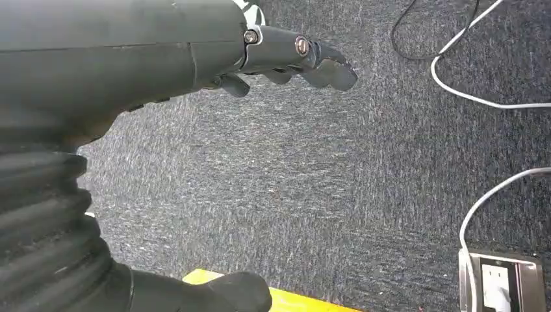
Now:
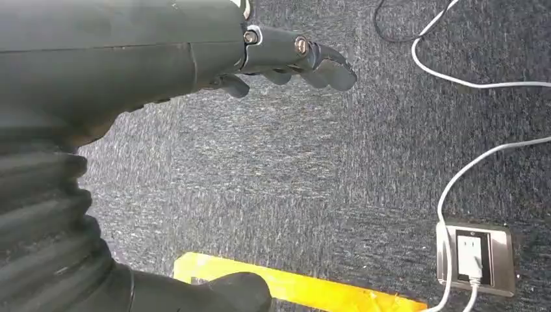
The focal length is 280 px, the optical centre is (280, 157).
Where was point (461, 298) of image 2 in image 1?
out of view
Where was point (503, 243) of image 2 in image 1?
[534, 275]
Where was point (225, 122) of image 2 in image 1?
[238, 137]
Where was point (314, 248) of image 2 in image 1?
[327, 271]
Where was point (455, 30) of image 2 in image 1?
[477, 48]
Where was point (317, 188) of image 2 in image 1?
[331, 208]
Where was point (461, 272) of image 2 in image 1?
[486, 304]
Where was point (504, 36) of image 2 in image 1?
[530, 55]
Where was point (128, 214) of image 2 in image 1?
[137, 226]
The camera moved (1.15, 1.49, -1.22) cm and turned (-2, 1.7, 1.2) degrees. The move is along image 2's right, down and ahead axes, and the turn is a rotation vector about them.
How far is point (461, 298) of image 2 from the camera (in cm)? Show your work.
In image 1: out of view, so can't triangulate
Estimated depth: about 43.0 cm
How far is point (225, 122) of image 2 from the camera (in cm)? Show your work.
In image 1: (238, 137)
Lens distortion: small
Without the rotation = (238, 137) rotated by (2, -1.7, -1.2) degrees = (229, 128)
Disparity in y = 128 - 122 = 6 px, too small to triangulate
Estimated depth: about 68.2 cm
